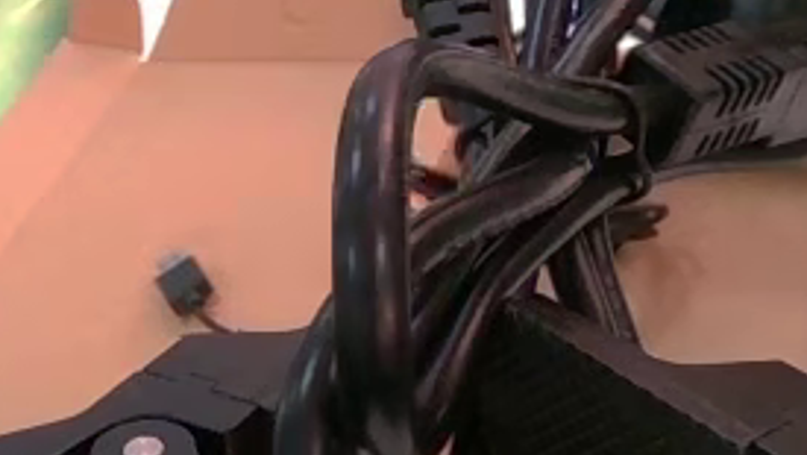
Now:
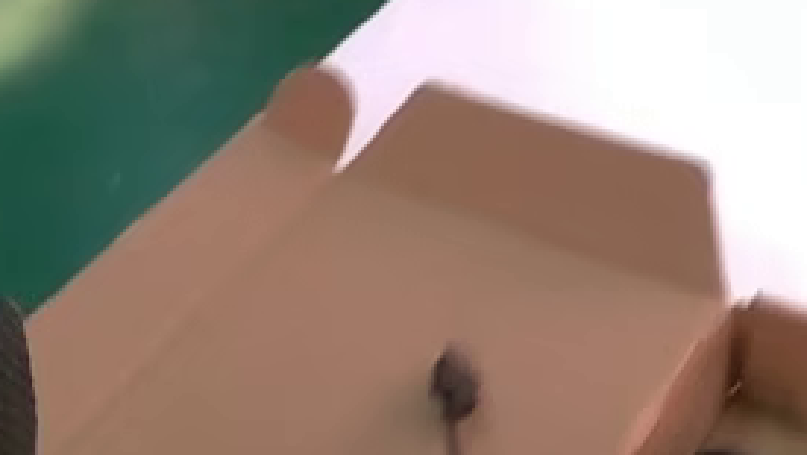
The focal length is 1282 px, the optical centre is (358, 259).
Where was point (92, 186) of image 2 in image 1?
hidden
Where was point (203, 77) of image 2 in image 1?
hidden
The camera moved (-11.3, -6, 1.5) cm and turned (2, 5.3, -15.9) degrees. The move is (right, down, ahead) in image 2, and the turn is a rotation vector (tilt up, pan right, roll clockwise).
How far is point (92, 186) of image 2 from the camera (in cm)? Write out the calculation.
In image 1: hidden, so can't triangulate
Depth by eye ≈ 188.7 cm
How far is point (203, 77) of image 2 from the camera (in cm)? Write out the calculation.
In image 1: hidden, so can't triangulate
Depth by eye ≈ 205.8 cm
